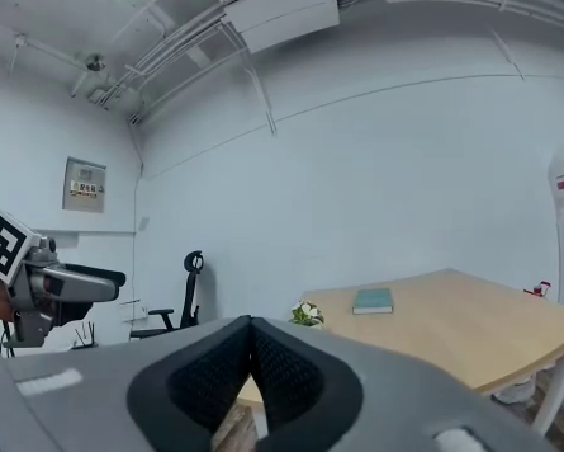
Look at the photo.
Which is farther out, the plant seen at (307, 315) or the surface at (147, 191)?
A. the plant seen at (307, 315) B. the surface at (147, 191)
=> B. the surface at (147, 191)
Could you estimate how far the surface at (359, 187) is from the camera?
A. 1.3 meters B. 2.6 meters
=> A. 1.3 meters
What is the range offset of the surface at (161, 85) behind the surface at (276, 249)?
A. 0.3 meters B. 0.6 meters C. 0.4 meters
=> A. 0.3 meters
